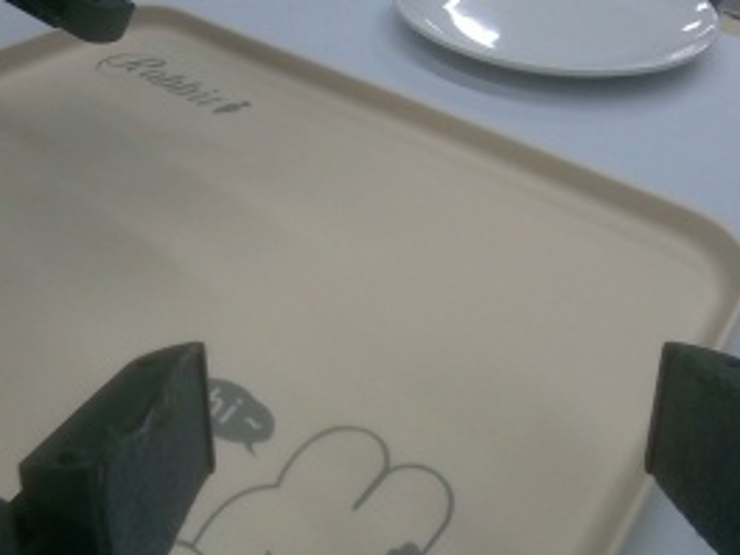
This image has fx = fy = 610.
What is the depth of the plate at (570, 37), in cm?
35.1
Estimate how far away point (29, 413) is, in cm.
18.5
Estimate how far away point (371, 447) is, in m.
0.181
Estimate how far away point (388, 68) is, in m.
0.342
